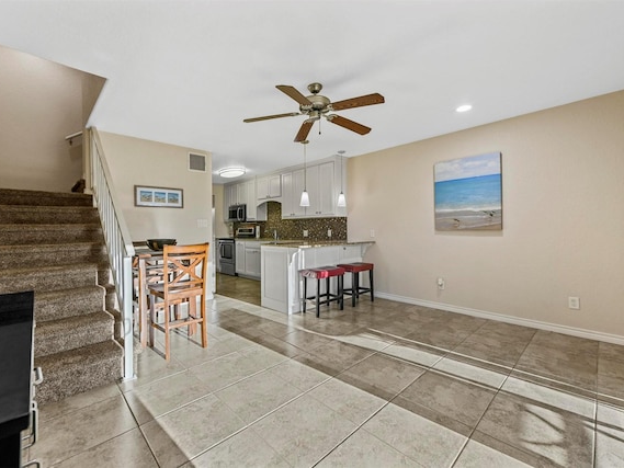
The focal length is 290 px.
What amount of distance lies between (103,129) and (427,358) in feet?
15.2

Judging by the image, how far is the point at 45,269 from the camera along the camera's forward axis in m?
2.46

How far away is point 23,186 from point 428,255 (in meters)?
6.27

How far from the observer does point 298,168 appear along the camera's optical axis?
19.2 feet

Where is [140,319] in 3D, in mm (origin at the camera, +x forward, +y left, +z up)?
(2842, 1698, -845)

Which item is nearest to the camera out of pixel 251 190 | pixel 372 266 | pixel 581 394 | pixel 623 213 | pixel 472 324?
pixel 581 394

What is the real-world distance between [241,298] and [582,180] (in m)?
4.67

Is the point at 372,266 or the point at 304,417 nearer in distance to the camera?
the point at 304,417

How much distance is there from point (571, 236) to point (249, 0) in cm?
377

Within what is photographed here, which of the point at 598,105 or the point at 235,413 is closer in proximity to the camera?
the point at 235,413

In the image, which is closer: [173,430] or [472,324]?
[173,430]

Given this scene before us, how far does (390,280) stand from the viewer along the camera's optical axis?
4871mm

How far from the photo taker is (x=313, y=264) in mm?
4372

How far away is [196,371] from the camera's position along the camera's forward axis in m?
2.43

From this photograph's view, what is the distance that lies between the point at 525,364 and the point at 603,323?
4.08 feet

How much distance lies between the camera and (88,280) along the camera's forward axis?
266 cm

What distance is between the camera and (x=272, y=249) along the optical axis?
4333 millimetres

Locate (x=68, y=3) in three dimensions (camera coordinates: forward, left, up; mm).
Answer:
(1695, 1456, 1375)

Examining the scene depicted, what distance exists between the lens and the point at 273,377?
2.34 metres

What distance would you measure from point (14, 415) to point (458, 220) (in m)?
4.37

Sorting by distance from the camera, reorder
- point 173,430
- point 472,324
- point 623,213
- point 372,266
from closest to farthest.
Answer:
point 173,430 → point 623,213 → point 472,324 → point 372,266

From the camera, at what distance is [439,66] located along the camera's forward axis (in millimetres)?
2463

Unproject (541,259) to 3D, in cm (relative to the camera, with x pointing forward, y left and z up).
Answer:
(347, -259, -29)
